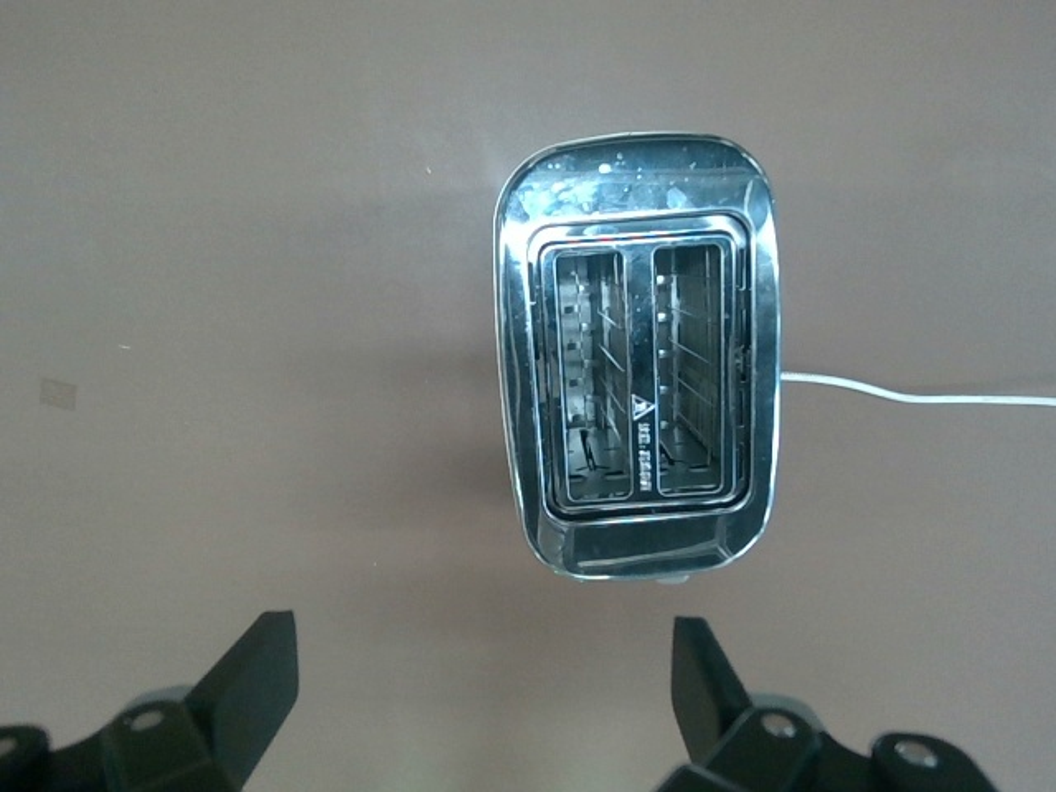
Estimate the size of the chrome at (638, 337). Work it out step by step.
Physical size ≈ 24.8 cm
Edge pixels: (630, 136), (648, 578)
Apparent size = sqrt((648 - 630)^2 + (578 - 136)^2) = 442 px
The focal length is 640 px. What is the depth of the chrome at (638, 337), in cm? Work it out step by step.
Distance = focal length * physical size / apparent size = 640 * 24.8 / 442 = 35.9 cm
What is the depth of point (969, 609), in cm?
59.1
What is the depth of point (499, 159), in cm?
50.2
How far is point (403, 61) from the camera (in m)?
0.487
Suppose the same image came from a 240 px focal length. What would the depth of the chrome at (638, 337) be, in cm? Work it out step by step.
Distance = focal length * physical size / apparent size = 240 * 24.8 / 442 = 13.5 cm
